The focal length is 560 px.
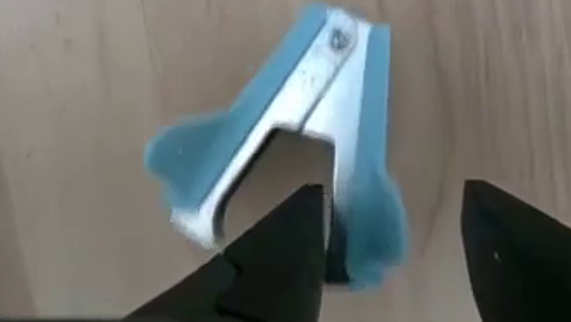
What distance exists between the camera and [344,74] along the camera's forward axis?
11.0 centimetres

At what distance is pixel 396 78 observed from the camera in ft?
0.396

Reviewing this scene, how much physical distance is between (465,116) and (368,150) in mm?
26

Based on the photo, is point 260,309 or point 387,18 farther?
point 387,18

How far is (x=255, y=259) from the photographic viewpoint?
75 mm

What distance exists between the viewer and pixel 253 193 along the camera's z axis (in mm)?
134

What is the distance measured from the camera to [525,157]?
117mm

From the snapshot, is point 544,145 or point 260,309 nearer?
point 260,309

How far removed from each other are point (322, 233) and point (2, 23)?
0.101 metres

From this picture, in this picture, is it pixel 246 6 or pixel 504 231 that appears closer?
pixel 504 231

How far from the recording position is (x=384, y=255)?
108 mm

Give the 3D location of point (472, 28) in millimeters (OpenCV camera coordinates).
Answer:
(40, -28, 115)

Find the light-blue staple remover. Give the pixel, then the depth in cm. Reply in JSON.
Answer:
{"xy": [332, 102], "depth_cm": 11.0}

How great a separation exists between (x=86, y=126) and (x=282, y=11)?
0.057m

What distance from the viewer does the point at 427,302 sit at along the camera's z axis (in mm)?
129

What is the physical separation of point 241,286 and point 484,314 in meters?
0.048

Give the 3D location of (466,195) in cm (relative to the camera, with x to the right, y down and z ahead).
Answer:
(3.3, 0.6, 10.0)

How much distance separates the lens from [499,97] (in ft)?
0.380
